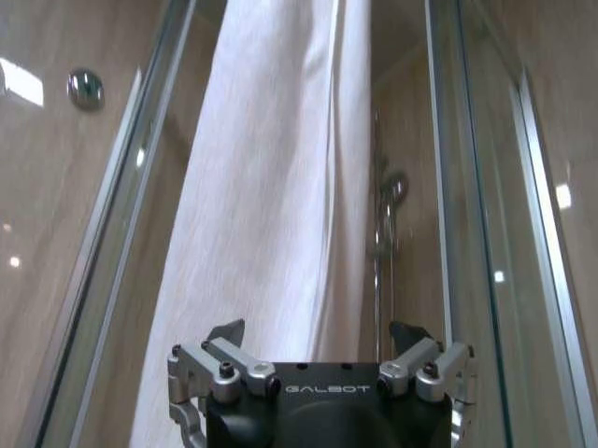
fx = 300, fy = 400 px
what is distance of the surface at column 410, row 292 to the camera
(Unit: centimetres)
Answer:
The camera is 88.0 centimetres from the surface at column 410, row 292.
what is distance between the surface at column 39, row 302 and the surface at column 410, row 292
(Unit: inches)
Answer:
Close to 37.0 inches.
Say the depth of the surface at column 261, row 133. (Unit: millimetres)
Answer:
Roughly 329 millimetres from the viewpoint.
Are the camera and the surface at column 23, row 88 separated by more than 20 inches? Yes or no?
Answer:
yes
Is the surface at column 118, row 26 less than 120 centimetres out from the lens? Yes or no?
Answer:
yes
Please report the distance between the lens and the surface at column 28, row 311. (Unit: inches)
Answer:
The surface at column 28, row 311 sits about 27.3 inches away.
